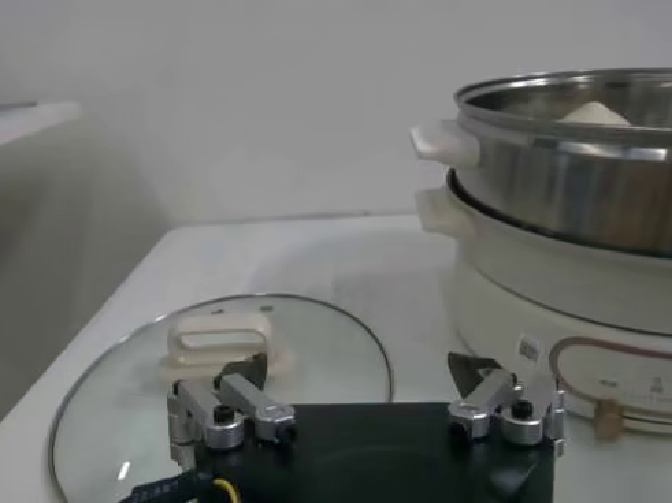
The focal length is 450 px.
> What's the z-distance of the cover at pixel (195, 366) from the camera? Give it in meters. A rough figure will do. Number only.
0.38
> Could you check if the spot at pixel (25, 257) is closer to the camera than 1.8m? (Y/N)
Y
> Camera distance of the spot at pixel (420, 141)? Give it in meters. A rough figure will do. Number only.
0.35
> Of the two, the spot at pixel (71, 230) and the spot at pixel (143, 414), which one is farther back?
spot at pixel (71, 230)
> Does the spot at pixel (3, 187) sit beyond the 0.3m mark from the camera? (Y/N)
Y
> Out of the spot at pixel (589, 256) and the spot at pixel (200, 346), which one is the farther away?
spot at pixel (200, 346)
